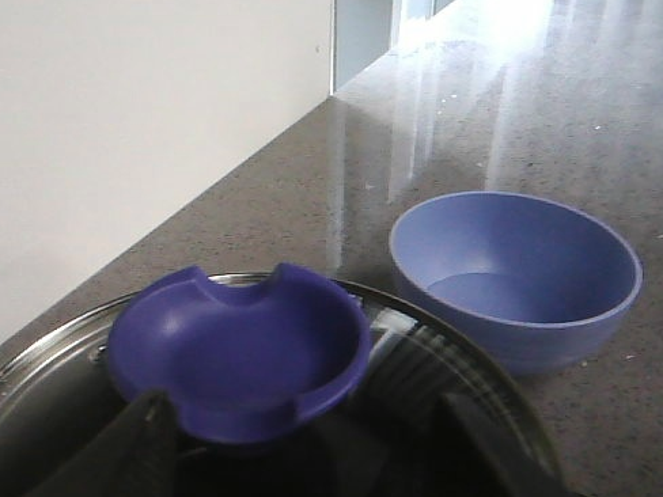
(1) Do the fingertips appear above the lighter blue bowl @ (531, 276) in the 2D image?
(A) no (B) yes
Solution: (A) no
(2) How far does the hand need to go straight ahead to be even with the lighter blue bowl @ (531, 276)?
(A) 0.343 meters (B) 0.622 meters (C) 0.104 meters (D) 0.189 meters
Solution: (A) 0.343 meters
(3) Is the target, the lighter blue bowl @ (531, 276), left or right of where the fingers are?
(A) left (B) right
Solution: (B) right
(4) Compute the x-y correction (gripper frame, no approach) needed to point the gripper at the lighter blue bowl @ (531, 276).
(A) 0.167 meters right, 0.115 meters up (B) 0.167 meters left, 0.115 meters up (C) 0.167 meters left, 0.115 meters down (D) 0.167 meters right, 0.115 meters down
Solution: (D) 0.167 meters right, 0.115 meters down
